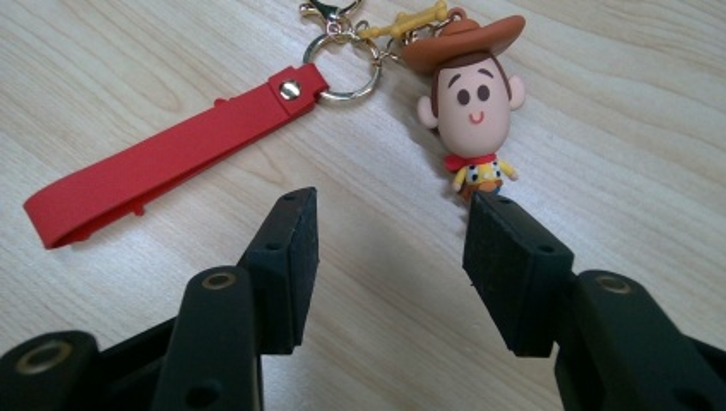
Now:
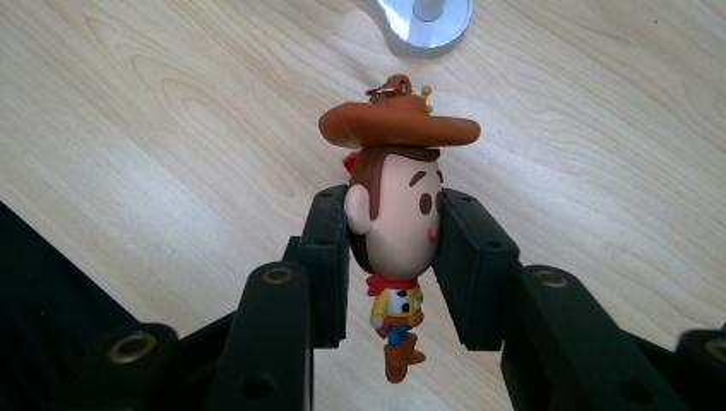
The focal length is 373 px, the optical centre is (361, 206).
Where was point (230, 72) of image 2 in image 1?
out of view
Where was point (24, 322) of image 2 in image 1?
out of view
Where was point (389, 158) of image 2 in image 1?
moved
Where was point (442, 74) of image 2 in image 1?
out of view
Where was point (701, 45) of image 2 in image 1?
out of view
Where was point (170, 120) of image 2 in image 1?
out of view
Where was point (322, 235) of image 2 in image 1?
on the gripper
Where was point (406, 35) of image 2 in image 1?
out of view
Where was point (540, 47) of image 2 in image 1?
out of view
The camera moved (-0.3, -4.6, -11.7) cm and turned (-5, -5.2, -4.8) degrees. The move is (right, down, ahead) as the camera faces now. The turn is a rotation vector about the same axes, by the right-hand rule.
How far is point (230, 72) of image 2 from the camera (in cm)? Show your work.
Same point in image 1: out of view, so can't triangulate
Estimated depth ≈ 26.3 cm
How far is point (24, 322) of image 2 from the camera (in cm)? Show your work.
Same point in image 1: out of view, so can't triangulate
Estimated depth ≈ 31.9 cm
